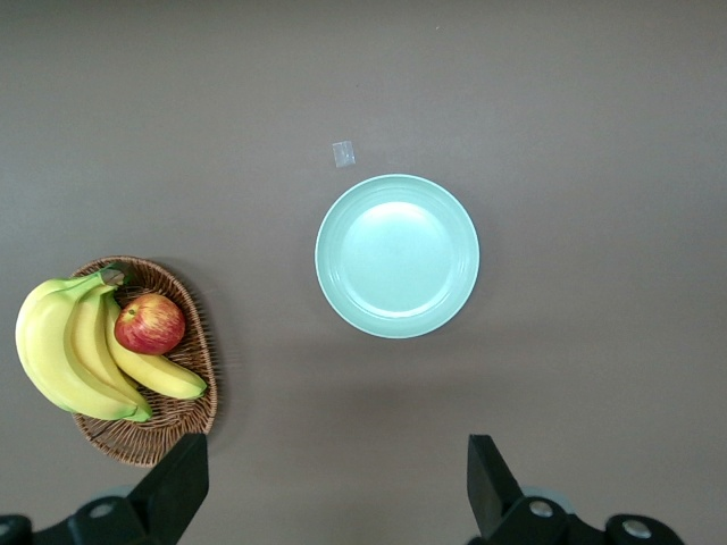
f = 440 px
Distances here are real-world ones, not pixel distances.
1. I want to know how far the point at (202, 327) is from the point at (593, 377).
About 50.5 cm
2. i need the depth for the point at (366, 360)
About 56.8 cm
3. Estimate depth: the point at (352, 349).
About 56.8 cm
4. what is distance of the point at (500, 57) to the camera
About 51.9 cm
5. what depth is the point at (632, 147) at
About 51.6 cm
